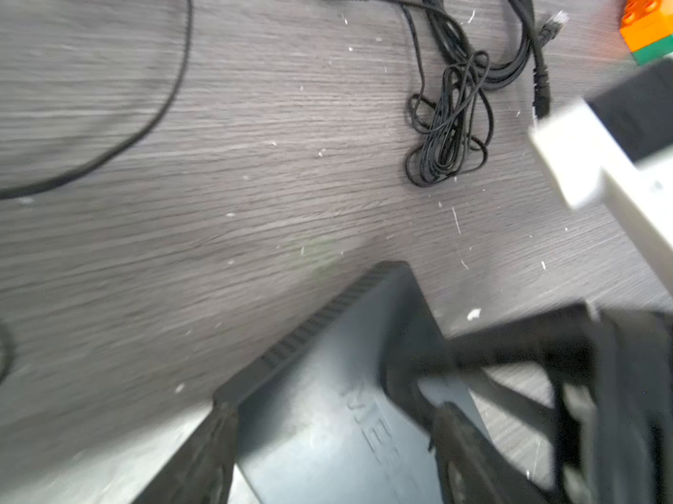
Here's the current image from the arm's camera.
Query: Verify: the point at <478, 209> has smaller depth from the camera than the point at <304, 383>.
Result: no
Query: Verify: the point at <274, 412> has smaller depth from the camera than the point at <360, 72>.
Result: yes
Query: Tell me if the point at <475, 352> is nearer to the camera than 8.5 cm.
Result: no
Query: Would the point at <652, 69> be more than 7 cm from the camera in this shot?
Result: yes
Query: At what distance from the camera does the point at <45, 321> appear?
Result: approx. 11.0 cm
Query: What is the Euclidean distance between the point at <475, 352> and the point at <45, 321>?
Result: approx. 15.1 cm
